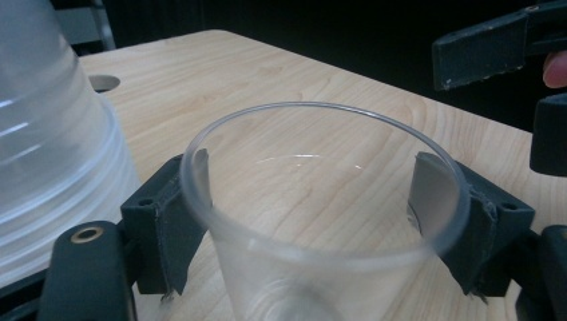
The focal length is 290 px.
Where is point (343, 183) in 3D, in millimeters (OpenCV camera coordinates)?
(43, 17, 210)

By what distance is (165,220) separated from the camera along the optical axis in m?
0.072

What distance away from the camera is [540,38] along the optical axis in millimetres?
125

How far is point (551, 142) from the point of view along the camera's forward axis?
77 mm

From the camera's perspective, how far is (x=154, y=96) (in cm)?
29.3

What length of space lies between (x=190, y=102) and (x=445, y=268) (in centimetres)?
25.3

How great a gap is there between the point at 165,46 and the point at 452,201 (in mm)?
432

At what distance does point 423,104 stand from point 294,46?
33.27 inches

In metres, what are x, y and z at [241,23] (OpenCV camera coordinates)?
(-0.188, -0.611, 1.285)

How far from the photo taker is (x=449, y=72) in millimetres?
133

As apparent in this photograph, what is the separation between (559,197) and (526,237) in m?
0.215

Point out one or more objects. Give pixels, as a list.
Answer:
- clear cup [321, 201]

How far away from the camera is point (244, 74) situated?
0.355m

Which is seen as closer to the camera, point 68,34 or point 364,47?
point 364,47

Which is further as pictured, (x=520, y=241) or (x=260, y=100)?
(x=260, y=100)

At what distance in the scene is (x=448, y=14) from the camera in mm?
670

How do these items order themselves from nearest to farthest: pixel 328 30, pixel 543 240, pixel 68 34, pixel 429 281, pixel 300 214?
pixel 543 240 < pixel 429 281 < pixel 300 214 < pixel 328 30 < pixel 68 34

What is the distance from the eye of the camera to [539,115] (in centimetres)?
7.6
